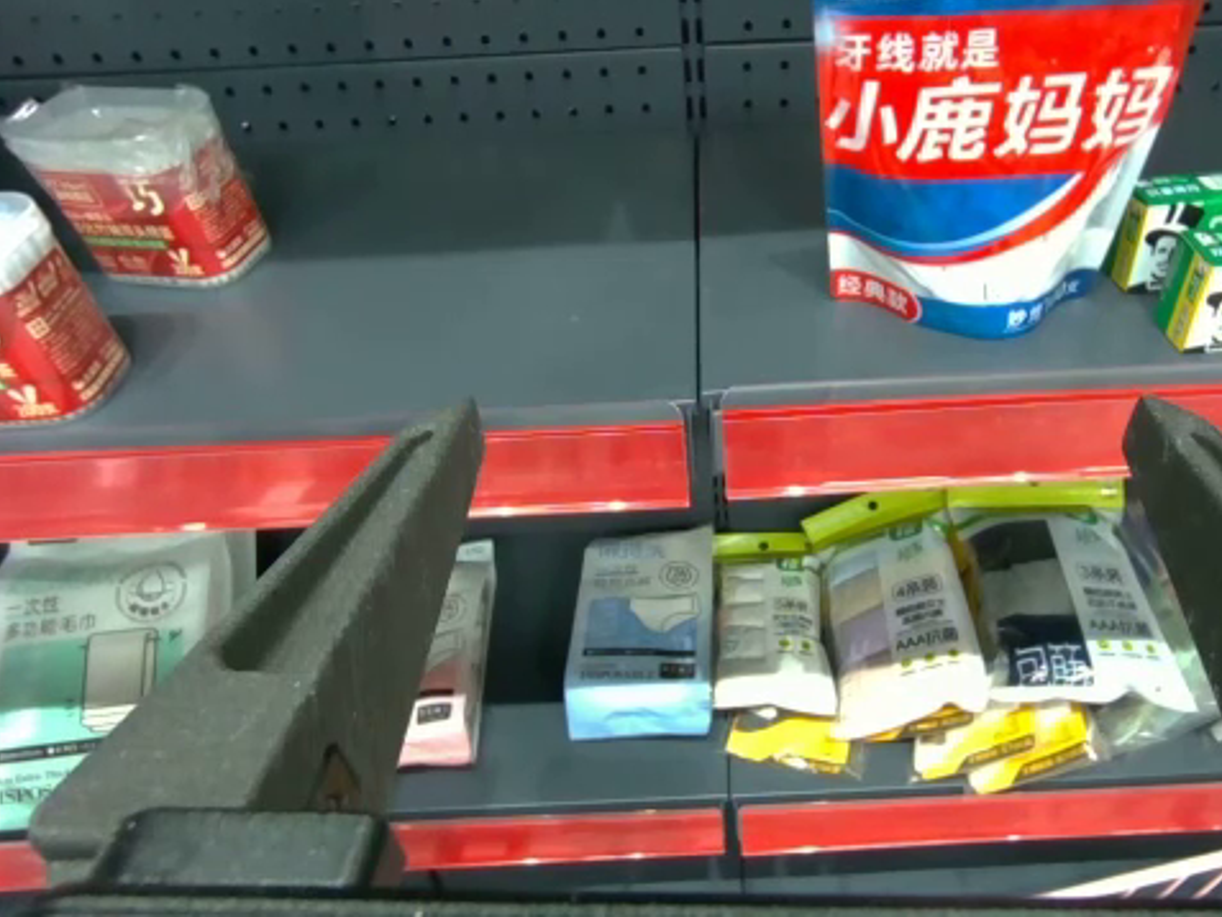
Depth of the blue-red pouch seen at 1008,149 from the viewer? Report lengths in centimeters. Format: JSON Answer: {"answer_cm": 34.0}
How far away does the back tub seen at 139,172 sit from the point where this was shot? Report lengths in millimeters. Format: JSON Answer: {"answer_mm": 409}
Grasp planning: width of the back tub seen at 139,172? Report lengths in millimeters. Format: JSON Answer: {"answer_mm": 91}
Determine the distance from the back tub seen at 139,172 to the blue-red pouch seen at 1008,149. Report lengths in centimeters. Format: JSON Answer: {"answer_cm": 39.7}
